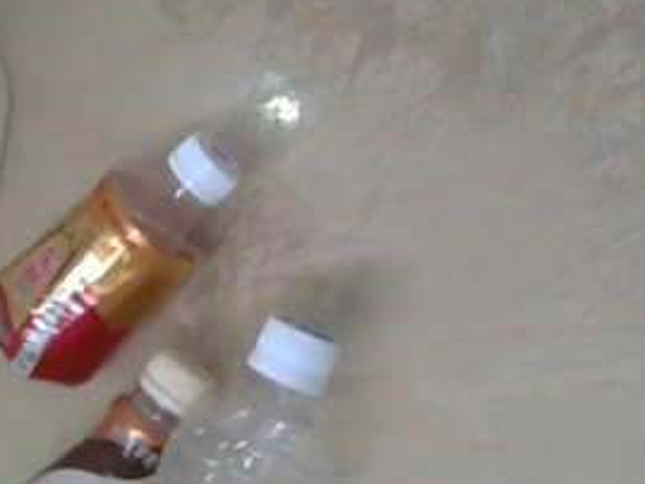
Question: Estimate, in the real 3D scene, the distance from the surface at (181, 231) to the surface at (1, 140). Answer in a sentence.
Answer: It's about 19.3 centimeters.

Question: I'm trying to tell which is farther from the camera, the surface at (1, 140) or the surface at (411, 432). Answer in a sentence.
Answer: The surface at (1, 140) is more distant.

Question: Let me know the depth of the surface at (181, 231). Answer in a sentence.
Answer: I'd say 41.1 centimeters.

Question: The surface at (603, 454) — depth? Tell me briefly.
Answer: Roughly 32.2 centimeters from the viewpoint.

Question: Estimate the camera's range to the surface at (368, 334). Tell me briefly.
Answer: Somewhere near 38.3 centimeters.

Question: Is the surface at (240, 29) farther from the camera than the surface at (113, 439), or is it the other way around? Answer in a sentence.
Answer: That's the surface at (240, 29).

